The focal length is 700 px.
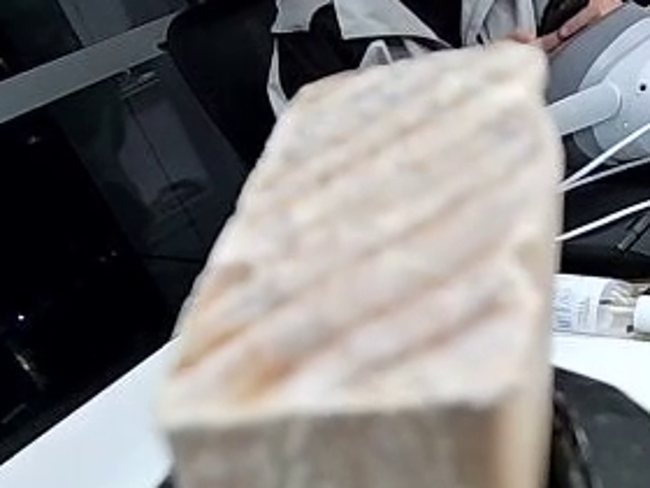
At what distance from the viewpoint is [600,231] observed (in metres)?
0.49

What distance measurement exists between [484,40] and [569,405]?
1.05 meters

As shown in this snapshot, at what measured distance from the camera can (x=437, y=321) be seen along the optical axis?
5.6 cm

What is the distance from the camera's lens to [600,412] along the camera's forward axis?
0.07 metres

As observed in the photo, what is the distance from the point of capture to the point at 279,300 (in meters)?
0.06

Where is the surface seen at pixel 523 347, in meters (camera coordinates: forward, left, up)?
(0.054, -0.016, -0.008)

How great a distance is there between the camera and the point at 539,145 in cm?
7.1

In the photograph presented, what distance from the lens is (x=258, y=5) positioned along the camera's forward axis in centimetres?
126.2

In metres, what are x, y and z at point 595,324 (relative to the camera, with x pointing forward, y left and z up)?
(0.406, -0.163, -0.048)

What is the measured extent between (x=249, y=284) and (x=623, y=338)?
1.268 ft

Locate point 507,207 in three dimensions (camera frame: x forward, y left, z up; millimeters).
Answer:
(64, -17, 3)

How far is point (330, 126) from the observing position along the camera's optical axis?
0.08 metres

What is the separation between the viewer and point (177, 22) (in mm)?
1272

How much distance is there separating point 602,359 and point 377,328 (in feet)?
1.21

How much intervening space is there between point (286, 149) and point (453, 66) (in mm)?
21

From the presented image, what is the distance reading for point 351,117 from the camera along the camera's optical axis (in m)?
0.08
